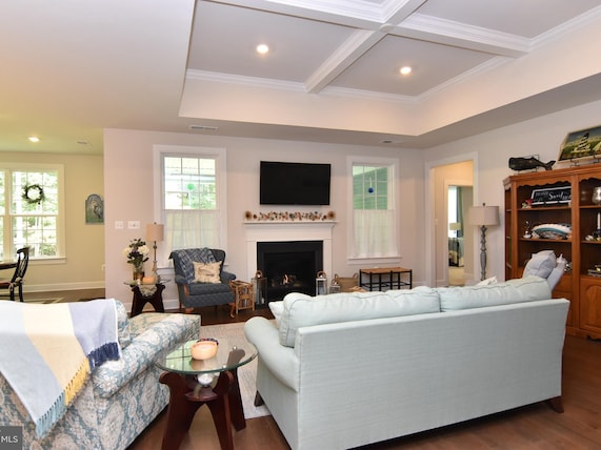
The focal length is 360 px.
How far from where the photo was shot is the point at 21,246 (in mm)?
6651

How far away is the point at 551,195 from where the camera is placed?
4.32 metres

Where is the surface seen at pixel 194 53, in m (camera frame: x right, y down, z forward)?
(-1.16, -1.88, 3.90)

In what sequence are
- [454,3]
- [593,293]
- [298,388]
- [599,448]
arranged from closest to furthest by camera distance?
[298,388]
[599,448]
[454,3]
[593,293]

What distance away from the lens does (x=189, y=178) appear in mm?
5355

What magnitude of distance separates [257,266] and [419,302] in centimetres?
382

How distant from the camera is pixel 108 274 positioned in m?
4.96

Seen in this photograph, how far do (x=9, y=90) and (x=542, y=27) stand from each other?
531cm

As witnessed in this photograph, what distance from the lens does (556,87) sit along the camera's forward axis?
3.70 meters

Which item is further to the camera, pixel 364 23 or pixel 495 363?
pixel 364 23

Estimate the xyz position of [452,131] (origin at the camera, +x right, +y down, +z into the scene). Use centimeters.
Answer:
(222, -137, 541)

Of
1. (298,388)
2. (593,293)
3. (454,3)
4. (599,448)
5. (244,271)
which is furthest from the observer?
(244,271)

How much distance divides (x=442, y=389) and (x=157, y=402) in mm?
1739

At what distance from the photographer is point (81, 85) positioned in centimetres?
347

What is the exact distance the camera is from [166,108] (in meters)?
4.17

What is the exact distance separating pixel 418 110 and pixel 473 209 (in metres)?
1.68

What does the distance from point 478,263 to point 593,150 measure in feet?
7.67

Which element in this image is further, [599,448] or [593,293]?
[593,293]

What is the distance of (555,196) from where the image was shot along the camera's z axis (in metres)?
4.27

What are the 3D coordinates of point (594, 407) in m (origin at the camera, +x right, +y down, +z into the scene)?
(1.99, 1.24, 2.53)

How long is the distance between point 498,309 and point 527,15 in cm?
281

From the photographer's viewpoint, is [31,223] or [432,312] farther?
[31,223]

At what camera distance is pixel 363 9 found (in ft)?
10.0
